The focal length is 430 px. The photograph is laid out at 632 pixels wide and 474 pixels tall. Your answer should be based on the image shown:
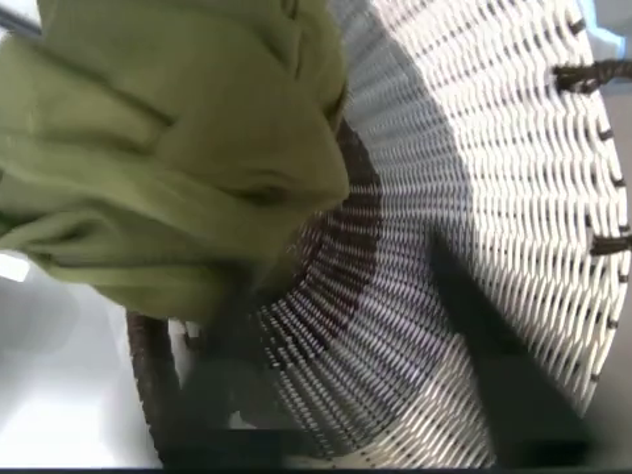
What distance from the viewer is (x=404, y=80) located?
0.403 metres

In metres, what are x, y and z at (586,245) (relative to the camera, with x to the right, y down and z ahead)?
(0.216, 0.007, 0.344)

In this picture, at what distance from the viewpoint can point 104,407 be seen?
59.9 cm

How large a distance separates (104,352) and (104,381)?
0.043 m

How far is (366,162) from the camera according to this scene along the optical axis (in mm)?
541

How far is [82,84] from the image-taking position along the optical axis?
0.431 ft

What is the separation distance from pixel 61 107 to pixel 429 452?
0.418 metres

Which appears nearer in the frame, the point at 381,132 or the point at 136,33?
the point at 136,33

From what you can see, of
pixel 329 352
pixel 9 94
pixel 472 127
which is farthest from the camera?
pixel 329 352

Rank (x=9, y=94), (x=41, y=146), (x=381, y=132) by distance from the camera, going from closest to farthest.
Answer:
(x=41, y=146) < (x=9, y=94) < (x=381, y=132)

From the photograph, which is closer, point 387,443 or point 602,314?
point 602,314

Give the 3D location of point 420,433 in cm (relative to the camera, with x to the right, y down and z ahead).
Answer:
(10.4, 19.6, 42.6)

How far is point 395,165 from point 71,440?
0.572 metres

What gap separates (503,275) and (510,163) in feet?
0.358

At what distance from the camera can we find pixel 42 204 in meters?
0.136

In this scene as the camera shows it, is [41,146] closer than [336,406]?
Yes

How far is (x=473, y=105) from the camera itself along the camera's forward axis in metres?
0.368

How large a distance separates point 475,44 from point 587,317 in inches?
9.29

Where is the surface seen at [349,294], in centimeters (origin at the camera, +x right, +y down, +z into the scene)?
(4.5, 7.9, 59.2)

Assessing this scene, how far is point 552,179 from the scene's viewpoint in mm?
346

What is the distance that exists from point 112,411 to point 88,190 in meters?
0.604

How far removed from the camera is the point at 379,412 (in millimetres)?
468

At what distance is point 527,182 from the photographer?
366 mm
